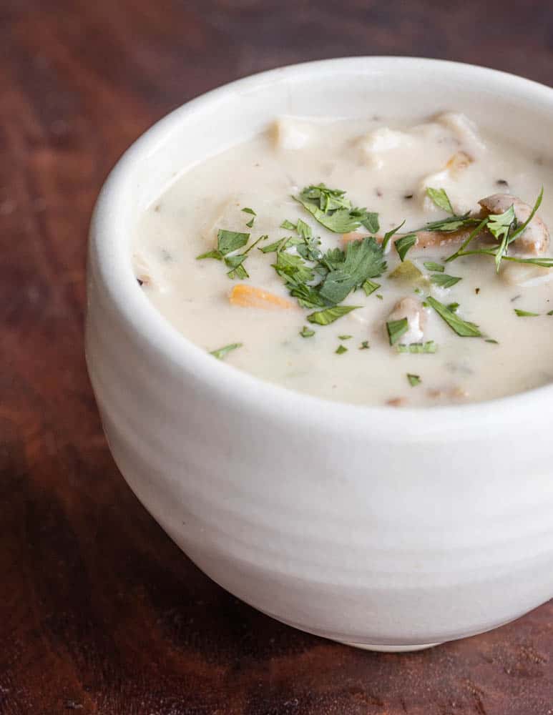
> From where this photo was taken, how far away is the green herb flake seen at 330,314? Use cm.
34.8 cm
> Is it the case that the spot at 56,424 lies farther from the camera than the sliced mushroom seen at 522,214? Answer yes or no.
yes
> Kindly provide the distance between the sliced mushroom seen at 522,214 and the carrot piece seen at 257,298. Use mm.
63 mm
